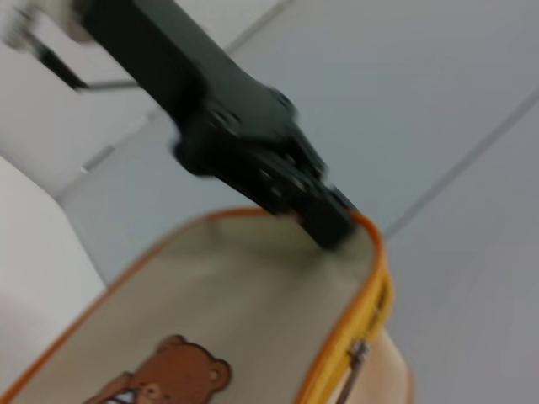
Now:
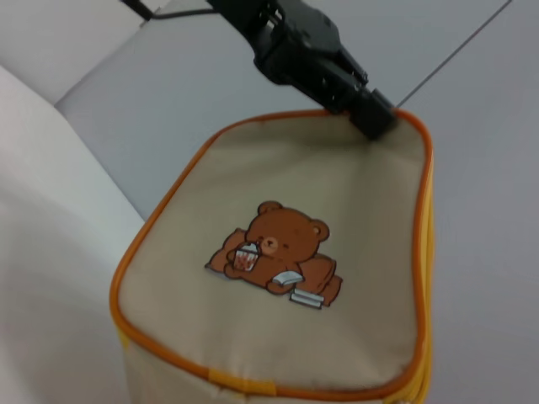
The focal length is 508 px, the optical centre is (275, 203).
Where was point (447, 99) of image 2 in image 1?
[467, 207]
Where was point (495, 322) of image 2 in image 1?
out of view
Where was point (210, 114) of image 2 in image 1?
[209, 211]
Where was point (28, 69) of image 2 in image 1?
[28, 159]
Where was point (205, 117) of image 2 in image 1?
[204, 214]
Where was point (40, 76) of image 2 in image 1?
[41, 166]
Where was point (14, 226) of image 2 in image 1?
out of view
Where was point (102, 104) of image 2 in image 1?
[102, 197]
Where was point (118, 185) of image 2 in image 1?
[105, 284]
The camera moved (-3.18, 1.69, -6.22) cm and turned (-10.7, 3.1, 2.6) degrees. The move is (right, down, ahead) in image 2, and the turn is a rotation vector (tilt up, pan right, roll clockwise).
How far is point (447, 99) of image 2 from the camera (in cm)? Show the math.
In image 1: (467, 207)
Lens distortion: small
Without the rotation = (467, 207) rotated by (10.7, -3.1, -2.6) degrees = (437, 104)
Shift in x = 437 - 447 = -10 px
Pixels from centre = 437 - 275 = 162 px
Depth = (focal length * move right - pixels from centre * move ahead) / shift = (508 * (-3.18) - 162 * (-6.22)) / (-10) = (-1615.44 - (-1007.64)) / (-10) = -607.8 / (-10) = 60.8 cm
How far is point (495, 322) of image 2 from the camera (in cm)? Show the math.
In image 1: out of view, so can't triangulate
Depth by eye: about 50.6 cm
